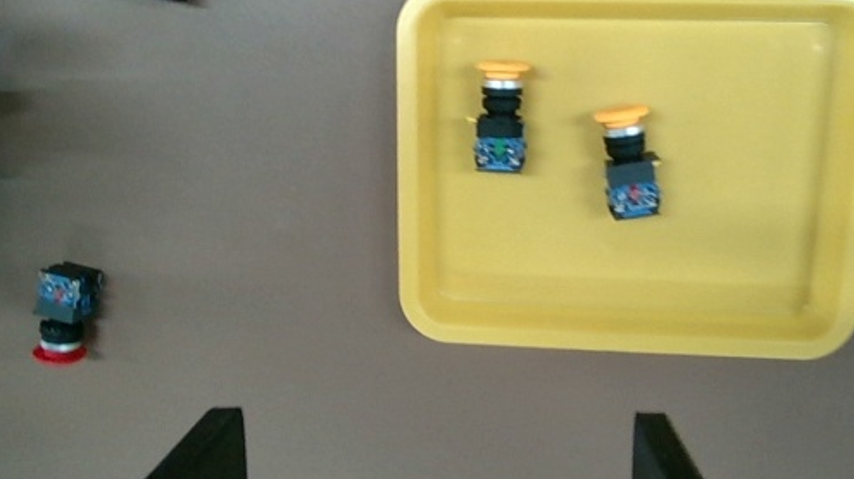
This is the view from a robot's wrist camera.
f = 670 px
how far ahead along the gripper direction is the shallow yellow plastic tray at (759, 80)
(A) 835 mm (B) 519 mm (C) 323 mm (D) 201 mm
C
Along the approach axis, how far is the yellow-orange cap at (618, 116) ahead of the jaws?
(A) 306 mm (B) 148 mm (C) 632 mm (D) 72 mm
A
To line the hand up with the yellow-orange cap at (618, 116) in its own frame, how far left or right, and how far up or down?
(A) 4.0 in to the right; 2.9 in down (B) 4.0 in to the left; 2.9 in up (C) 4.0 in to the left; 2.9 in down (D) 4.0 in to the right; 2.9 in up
D
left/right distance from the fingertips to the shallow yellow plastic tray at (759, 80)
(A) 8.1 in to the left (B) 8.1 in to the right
B
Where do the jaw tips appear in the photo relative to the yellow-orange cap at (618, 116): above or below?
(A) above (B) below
B
